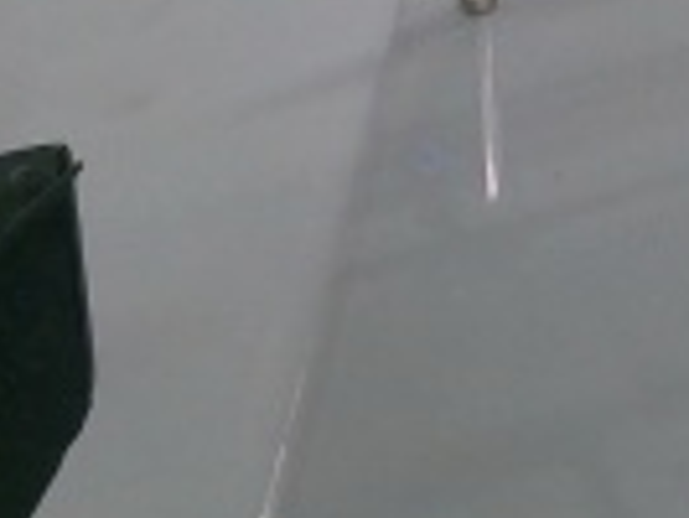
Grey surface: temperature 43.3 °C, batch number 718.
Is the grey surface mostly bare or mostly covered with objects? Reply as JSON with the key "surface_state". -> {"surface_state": "mostly bare"}
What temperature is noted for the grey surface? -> 43.3 °C
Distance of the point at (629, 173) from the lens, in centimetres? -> 19.7
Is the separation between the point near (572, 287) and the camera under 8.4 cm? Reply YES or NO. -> NO
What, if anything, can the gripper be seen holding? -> Nothing that can be seen
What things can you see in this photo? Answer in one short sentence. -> There is a dark object at the left edge, a thin shiny strip near the top, and a plain grey surface behind them.
